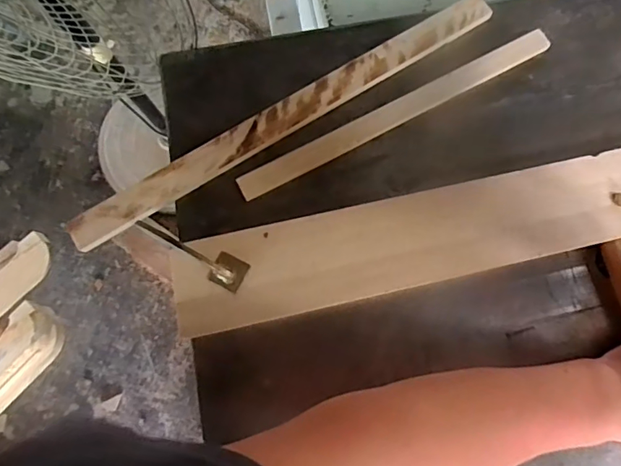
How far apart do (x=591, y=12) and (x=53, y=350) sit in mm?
1263

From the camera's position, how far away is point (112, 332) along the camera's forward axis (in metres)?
1.39

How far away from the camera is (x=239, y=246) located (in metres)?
0.43

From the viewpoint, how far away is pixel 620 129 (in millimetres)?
462

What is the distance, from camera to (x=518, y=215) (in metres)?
0.42

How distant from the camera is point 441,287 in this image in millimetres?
437

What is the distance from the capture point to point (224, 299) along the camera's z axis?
415mm

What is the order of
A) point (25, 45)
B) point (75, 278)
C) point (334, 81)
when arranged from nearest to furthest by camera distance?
point (334, 81), point (25, 45), point (75, 278)

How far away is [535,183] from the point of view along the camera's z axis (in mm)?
427

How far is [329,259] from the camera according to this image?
416 mm

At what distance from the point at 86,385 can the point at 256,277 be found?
1187 millimetres

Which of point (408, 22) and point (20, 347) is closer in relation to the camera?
point (408, 22)

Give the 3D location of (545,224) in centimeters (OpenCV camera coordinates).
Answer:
(21.5, -0.8, 41.9)

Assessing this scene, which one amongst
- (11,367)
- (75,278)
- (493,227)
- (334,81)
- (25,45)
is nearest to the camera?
(493,227)

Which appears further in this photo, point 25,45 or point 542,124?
point 25,45

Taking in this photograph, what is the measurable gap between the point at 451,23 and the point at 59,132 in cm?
135.0

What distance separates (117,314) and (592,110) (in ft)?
4.30

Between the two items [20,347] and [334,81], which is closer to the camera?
[334,81]

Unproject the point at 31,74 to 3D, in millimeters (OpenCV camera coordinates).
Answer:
(-503, -288, 860)

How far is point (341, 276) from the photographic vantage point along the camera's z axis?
1.366 feet

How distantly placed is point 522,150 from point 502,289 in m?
0.14

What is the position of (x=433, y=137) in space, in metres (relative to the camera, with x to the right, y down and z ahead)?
(0.124, -0.096, 0.461)

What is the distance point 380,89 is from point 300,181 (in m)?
0.12
